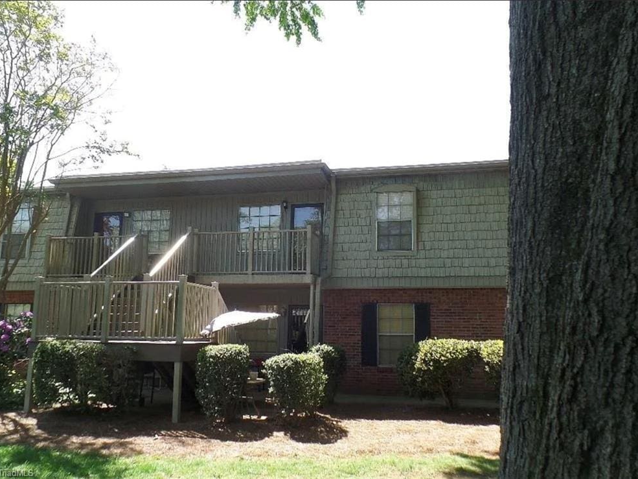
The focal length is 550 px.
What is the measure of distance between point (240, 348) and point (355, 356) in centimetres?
448

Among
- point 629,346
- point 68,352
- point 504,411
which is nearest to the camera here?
point 629,346

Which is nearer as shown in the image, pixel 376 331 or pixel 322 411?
pixel 322 411

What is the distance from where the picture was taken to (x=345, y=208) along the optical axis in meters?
13.0

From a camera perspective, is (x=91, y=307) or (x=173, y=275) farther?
(x=173, y=275)

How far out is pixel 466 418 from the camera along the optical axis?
31.7 feet

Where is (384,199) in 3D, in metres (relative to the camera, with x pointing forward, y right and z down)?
(12.92, 1.54, -0.93)

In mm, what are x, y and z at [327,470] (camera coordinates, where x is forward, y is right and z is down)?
(5887, 91, 2486)

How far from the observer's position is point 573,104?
87.8 inches

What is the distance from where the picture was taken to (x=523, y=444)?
2.17m

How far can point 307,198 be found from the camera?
45.0 ft

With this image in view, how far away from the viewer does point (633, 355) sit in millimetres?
1896

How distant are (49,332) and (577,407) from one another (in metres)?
9.61

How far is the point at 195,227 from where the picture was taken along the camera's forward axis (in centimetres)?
1416

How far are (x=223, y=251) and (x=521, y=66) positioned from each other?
36.5 feet

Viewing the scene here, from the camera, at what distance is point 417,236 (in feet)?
41.3

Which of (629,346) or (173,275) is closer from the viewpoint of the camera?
(629,346)

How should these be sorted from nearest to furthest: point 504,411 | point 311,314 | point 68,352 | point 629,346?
point 629,346 → point 504,411 → point 68,352 → point 311,314

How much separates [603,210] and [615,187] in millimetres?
93

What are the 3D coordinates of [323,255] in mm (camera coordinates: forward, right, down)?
(12844, 107, 380)

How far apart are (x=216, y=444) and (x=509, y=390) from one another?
584 centimetres

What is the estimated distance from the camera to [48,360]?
876 centimetres

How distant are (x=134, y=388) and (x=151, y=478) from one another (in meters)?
3.83
